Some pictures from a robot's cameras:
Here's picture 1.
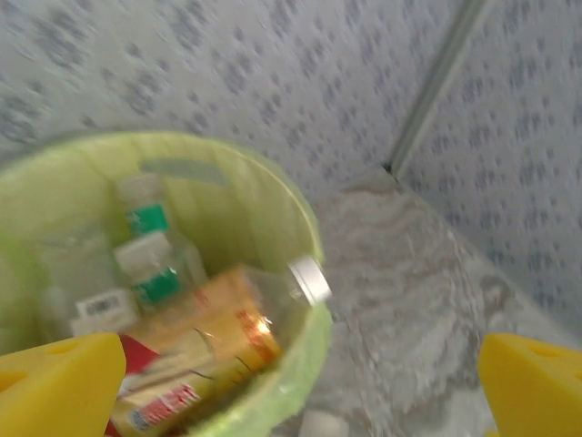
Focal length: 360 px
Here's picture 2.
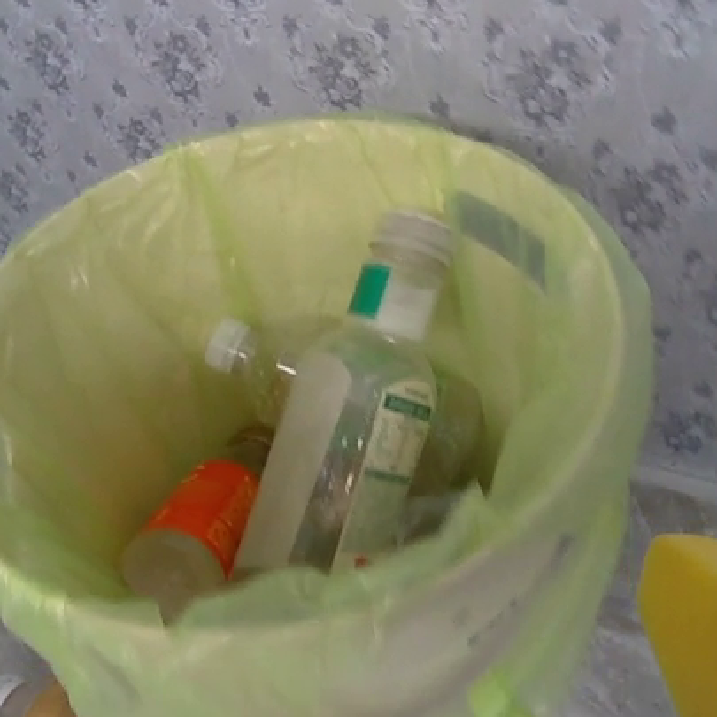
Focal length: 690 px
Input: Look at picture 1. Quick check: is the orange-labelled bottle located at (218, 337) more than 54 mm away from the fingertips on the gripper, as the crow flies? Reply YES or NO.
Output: YES
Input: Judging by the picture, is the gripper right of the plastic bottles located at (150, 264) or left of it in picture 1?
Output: right
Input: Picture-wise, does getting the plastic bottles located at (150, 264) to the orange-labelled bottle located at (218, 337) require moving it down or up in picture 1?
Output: down
